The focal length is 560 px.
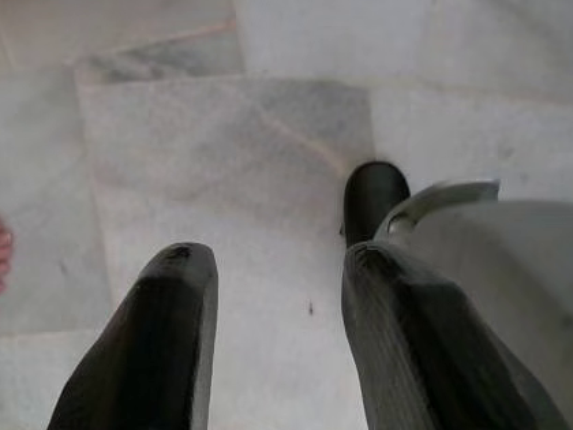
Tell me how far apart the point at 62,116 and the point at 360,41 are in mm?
359

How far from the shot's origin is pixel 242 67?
0.620 metres

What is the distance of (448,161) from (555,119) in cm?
11.7

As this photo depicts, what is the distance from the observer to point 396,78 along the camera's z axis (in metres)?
0.609

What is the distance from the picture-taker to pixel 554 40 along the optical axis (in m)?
0.597

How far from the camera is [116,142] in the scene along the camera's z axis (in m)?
0.642

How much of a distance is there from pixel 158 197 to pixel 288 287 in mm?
185

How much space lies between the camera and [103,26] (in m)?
0.629

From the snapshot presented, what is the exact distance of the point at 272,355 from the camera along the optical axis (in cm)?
65.3

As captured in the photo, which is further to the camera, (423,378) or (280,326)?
(280,326)

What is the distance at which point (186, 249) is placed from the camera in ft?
0.309

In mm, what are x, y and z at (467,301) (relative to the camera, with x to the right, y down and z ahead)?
(24, 12, 77)

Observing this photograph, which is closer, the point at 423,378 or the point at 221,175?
the point at 423,378

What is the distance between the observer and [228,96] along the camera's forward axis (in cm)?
62.4

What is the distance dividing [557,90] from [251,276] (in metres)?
0.384

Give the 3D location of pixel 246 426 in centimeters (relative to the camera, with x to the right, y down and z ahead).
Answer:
(-4.9, 25.6, 66.3)

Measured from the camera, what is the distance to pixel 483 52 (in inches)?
23.69

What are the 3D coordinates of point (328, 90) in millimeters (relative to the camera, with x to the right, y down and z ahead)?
(44, -137, 615)

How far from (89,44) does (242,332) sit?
1.264ft

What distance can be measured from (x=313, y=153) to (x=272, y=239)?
0.355 feet
